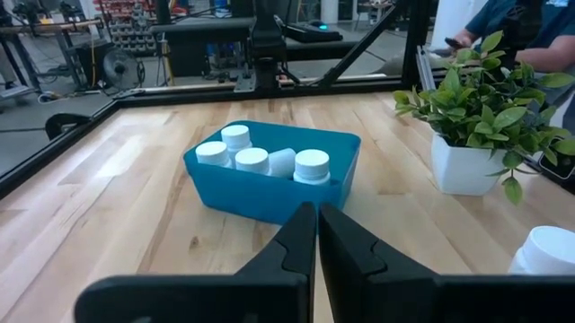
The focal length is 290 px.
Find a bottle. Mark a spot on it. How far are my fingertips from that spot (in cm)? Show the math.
Where the fingertips would meet: at (316, 215), depth ≈ 11.0 cm
Bottle: at (312, 174), depth ≈ 30.4 cm
Ahead = object depth - fingertip depth = 30.4 - 11.0 = 19.4 cm
Right of the fingertips ≈ 1.3 cm
Down from the fingertips ≈ -0.9 cm
Distance = sqrt(ahead^2 + right^2 + down^2) = sqrt(19.4^2 + 1.3^2 + (-0.9)^2) = 19.5 cm
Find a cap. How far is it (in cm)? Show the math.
Pixel: (234, 133)
Edges: (222, 136), (249, 136)
Apparent size = 249 - 222 = 27 px
Physical size ≈ 3.3 cm
Distance = focal length * physical size / apparent size = 290 * 3.3 / 27 = 35.4 cm
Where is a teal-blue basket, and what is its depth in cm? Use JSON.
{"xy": [262, 197], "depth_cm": 32.5}
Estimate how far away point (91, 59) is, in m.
2.876
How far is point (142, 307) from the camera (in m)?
0.035
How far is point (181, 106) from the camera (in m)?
0.669
